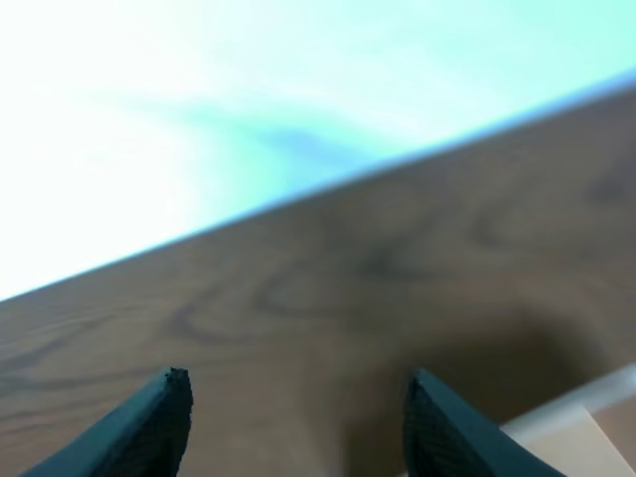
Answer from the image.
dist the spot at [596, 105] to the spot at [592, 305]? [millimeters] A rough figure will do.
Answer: ~204 mm
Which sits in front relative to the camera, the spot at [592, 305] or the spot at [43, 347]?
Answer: the spot at [592, 305]
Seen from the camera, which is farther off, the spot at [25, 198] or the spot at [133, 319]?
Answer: the spot at [133, 319]
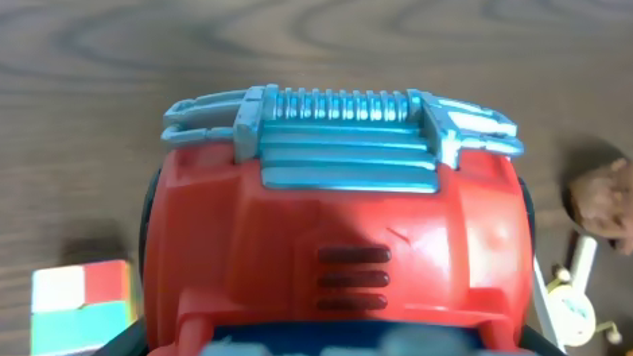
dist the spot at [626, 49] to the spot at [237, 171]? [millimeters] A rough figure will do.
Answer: ~651 mm
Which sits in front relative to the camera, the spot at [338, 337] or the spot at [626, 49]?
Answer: the spot at [338, 337]
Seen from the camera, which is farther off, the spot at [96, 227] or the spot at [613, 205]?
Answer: the spot at [613, 205]
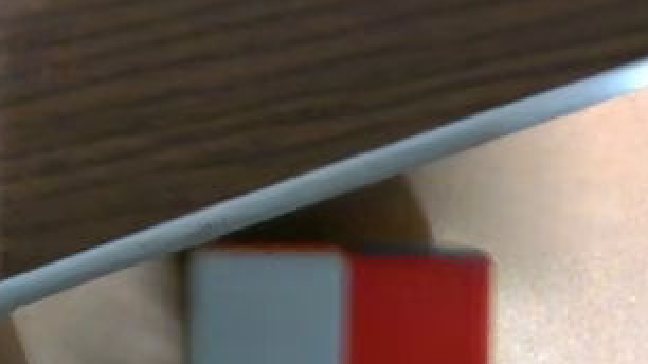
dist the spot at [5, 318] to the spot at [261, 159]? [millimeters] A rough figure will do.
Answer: ~68 mm
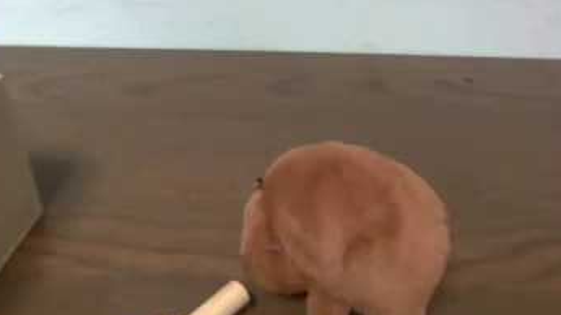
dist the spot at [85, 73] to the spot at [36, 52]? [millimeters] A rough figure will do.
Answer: ~88 mm
